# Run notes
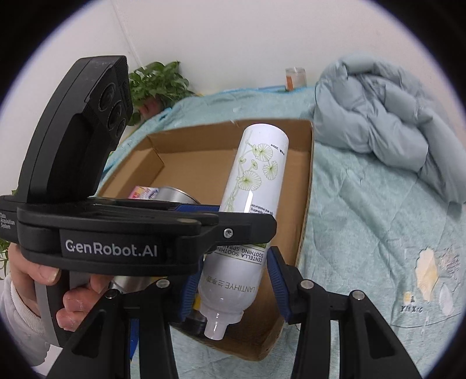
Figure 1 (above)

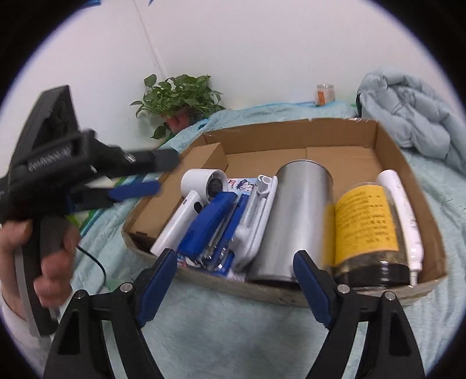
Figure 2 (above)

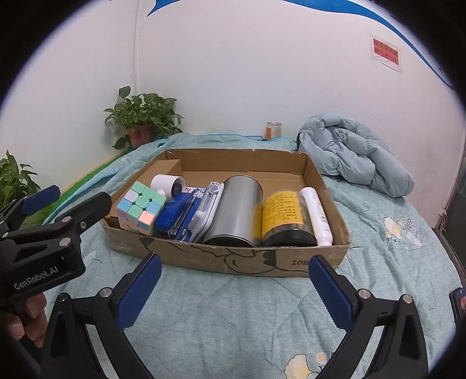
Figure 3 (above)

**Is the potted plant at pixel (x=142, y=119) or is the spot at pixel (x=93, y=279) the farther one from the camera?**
The potted plant at pixel (x=142, y=119)

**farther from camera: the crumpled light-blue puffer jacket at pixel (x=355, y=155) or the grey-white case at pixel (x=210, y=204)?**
The crumpled light-blue puffer jacket

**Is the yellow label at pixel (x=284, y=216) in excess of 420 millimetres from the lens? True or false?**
False

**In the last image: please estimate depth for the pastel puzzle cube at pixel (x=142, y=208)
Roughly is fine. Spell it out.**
Two hundred thirty-five millimetres

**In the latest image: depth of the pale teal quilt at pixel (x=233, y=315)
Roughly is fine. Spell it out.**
One hundred ninety-five millimetres

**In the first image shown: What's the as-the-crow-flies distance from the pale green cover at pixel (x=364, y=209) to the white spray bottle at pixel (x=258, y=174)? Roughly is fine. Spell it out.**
Two hundred millimetres

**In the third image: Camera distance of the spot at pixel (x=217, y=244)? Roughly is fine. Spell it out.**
Two hundred twenty-two millimetres

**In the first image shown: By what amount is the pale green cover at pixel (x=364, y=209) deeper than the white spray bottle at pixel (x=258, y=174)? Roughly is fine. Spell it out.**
Ninety millimetres

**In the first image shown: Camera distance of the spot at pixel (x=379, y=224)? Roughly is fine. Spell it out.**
One hundred ninety-five millimetres

